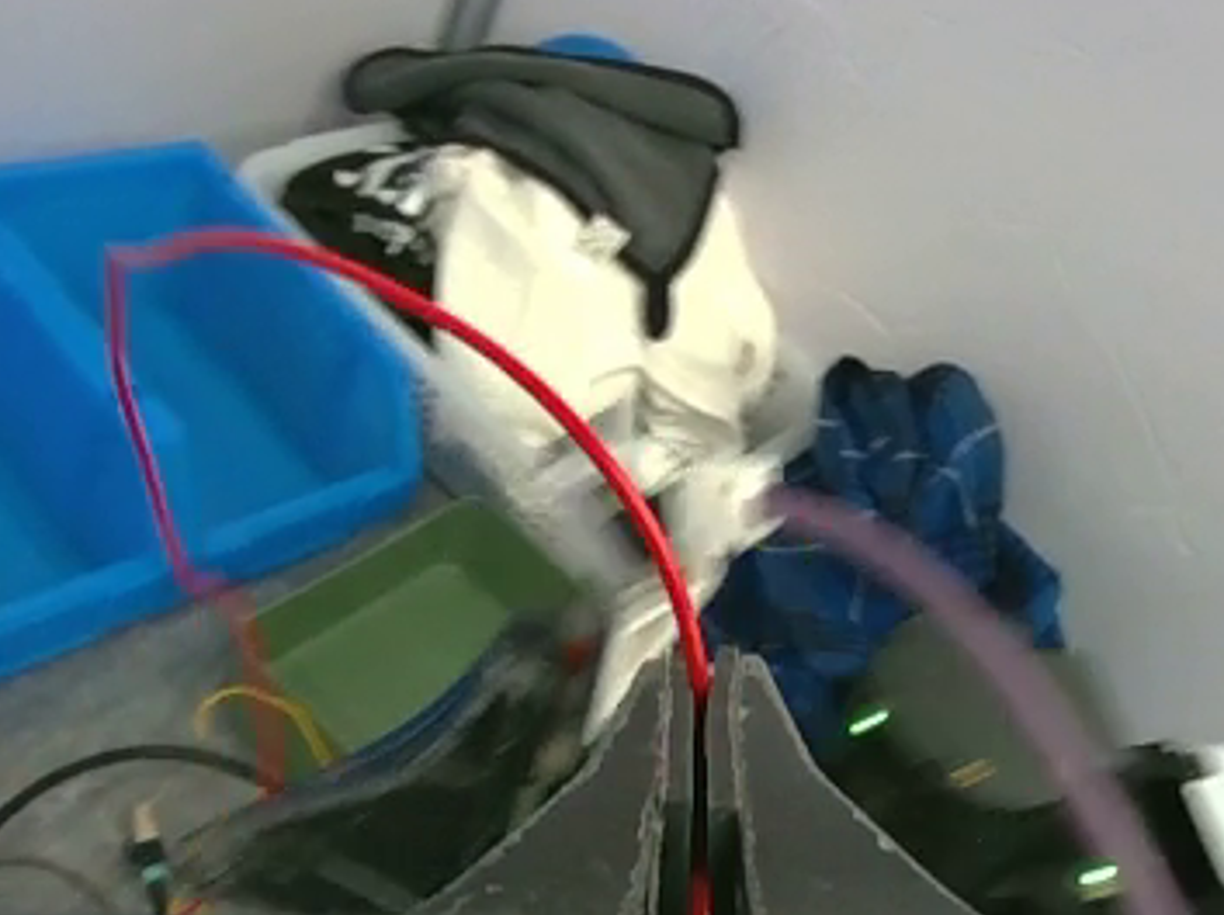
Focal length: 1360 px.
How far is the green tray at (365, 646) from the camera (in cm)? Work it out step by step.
Real span ~ 16.0 cm
Opposite edges: (285, 696), (535, 546)
Span in the image = sqrt((535 - 285)**2 + (696 - 546)**2) = 292 px
Distance from the camera = focal length * real span / span in the image = 1360 * 16.0 / 292 = 74.5 cm
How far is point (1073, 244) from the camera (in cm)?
80.1
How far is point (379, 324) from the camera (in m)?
0.76
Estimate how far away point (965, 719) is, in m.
0.31
